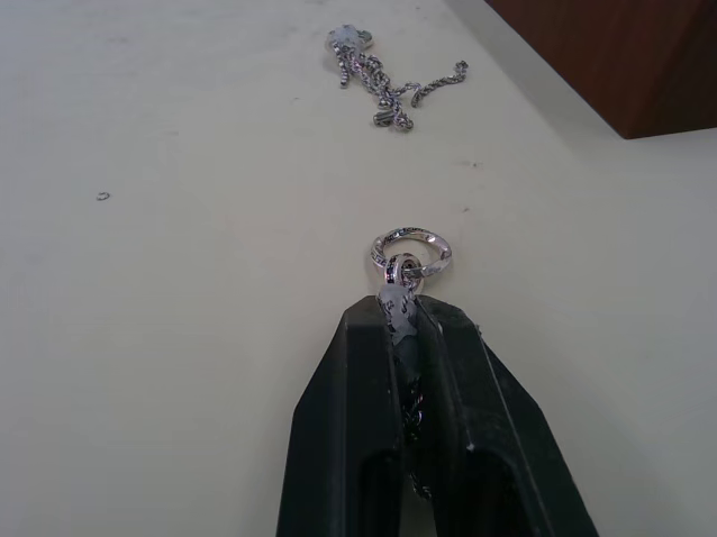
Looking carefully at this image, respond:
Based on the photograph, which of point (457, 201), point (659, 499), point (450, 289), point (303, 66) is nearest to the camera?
point (659, 499)

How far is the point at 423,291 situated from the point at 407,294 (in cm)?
1.6

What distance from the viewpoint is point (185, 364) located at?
98 mm

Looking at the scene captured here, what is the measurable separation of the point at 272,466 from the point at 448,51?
180mm

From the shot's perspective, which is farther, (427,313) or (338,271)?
(338,271)

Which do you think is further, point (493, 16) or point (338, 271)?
point (493, 16)

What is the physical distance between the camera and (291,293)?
0.110 metres

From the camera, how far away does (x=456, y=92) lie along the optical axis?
0.564 feet

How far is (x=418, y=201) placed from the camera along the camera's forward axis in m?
0.131

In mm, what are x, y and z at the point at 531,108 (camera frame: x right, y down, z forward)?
(64, -60, 164)

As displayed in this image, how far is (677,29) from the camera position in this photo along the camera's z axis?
0.399ft

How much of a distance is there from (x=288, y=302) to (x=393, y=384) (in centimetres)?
4.8

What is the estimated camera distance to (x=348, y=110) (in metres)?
0.165

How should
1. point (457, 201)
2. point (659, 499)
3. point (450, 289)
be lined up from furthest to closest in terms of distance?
point (457, 201) → point (450, 289) → point (659, 499)

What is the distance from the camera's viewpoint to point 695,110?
143mm

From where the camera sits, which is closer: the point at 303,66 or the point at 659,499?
the point at 659,499

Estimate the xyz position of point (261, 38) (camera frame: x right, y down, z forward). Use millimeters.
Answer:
(-45, -106, 203)

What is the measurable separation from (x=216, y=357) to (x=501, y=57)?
6.69 inches

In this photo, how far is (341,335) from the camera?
8.0 centimetres

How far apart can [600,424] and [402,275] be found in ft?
0.171

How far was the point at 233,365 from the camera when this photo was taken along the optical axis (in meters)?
0.098

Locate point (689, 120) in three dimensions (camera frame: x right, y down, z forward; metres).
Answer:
(0.111, -0.050, 0.147)
